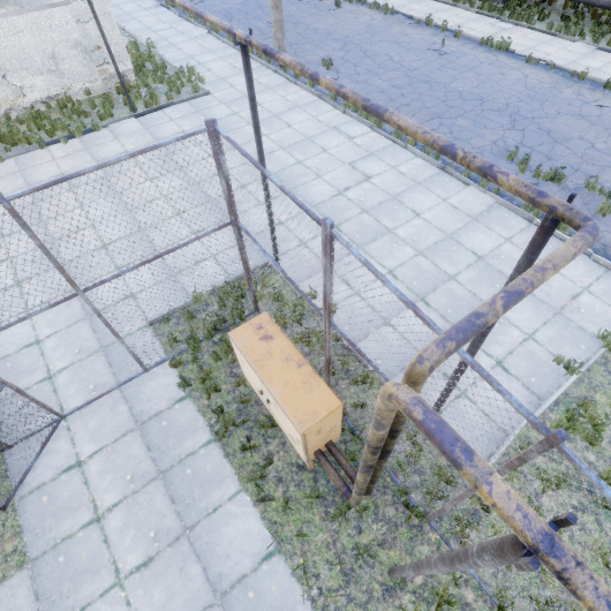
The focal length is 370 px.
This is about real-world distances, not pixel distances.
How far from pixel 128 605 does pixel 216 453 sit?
218 cm

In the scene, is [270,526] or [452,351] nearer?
[452,351]

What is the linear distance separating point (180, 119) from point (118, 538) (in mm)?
12886

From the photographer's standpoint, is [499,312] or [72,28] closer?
[499,312]

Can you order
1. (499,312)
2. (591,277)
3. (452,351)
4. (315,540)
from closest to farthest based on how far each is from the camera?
(452,351) → (499,312) → (315,540) → (591,277)

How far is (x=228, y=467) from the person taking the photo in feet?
19.8

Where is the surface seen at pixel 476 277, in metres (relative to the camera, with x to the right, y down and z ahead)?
(3.90, -0.63, 8.26)

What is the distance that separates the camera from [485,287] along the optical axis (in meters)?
8.06

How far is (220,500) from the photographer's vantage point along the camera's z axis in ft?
18.8

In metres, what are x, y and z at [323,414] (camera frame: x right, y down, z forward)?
(0.22, 1.31, 4.37)

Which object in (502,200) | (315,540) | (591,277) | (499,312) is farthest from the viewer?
(502,200)

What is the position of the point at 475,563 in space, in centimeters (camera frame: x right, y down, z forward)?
(99, 149, 207)

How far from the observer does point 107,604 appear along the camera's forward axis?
5020 millimetres

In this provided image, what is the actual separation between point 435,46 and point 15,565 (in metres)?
21.4

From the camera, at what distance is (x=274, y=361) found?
4.85 metres

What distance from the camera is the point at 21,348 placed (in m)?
7.68

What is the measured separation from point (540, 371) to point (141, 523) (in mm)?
7297

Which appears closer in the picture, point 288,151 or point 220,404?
point 220,404

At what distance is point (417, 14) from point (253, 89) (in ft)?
63.1

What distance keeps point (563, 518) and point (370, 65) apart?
708 inches

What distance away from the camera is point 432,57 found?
52.3 feet

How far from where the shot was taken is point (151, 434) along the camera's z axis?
6443 mm

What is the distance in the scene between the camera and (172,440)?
6349 millimetres
